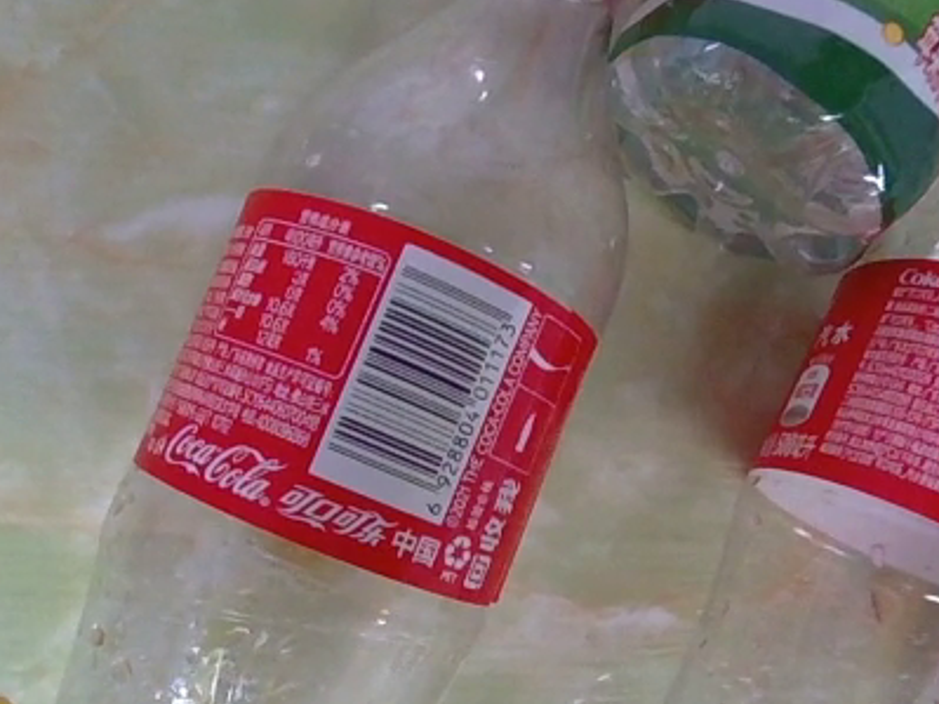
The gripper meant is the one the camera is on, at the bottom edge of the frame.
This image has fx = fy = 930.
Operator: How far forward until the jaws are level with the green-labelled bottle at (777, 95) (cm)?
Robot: The green-labelled bottle: 8.3 centimetres.
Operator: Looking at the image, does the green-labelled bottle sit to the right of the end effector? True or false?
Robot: True
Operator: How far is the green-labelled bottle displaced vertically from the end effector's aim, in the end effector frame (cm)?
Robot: Should be 4.3 centimetres up.
